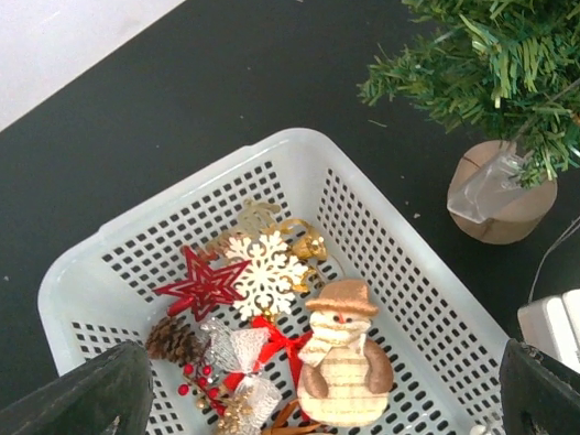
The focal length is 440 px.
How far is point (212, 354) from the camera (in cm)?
38.2
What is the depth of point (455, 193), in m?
0.356
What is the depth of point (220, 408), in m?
0.357
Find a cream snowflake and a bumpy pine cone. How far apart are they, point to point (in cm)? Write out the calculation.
Cream snowflake: pixel (265, 281), depth ~ 40.7 cm
Bumpy pine cone: pixel (173, 341), depth ~ 37.3 cm
Gap in the image plane ~ 9.0 cm
Depth gap = 40.7 - 37.3 = 3.4 cm
Straight-line distance = sqrt(gap in the image plane**2 + depth gap**2) = sqrt(9.0**2 + 3.4**2) = 9.6 cm
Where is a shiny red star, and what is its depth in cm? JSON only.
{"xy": [207, 286], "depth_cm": 39.3}
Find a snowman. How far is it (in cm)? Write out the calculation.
Position in the image: (347, 379)
Edge pixels: (345, 280), (345, 426)
Apparent span = 426 - 280 = 146 px
Real span ~ 12.5 cm
Distance = focal length * real span / apparent span = 440 * 12.5 / 146 = 37.7 cm
